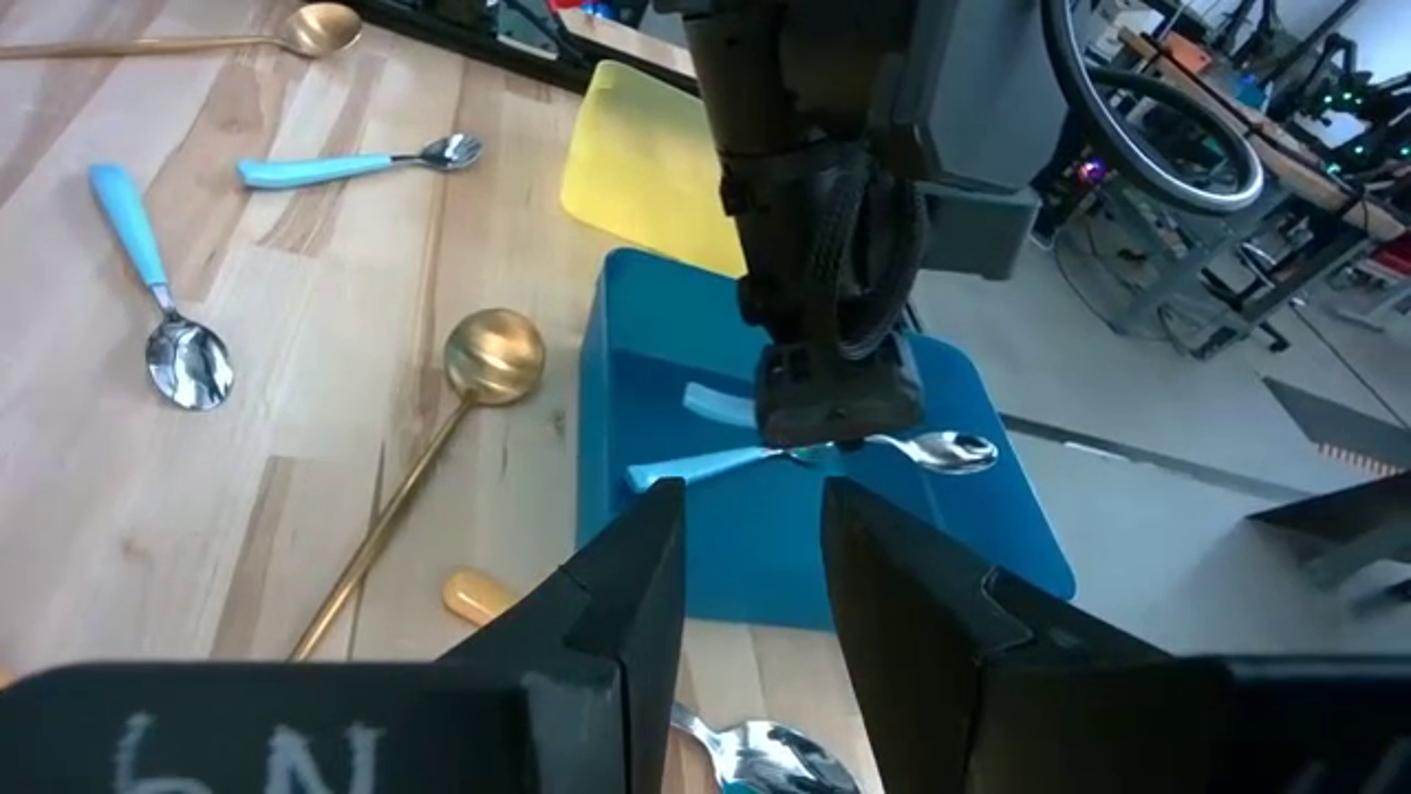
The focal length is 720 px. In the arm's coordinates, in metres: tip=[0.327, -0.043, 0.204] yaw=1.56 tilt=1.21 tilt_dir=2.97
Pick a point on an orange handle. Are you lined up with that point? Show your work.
Orange handle: at (477, 596)
Spot straight below the gripper: below the picture
Error right in the picture ≈ -0.026 m
Error up in the picture ≈ 0.089 m
Picture right, in the arm's axes = (cos(yaw), sin(yaw)) = (cos(1.56), sin(1.56)) = (0.011, 1.000)
Picture up, in the arm's axes = (-sin(yaw), cos(yaw)) = (-1.000, 0.011)
Move = error right * picture right + error up * picture up = -0.026 * (0.011, 1.000) + 0.089 * (-1.000, 0.011) = (-0.089, -0.025) m
Goal = tip + move = (0.327, -0.043) + (-0.089, -0.025) = (0.238, -0.068) m
Length of the move = sqrt((-0.089)^2 + (-0.025)^2) = 0.092 m
Lined up (within 0.02 m)? 0.092 >= 0.02, so no
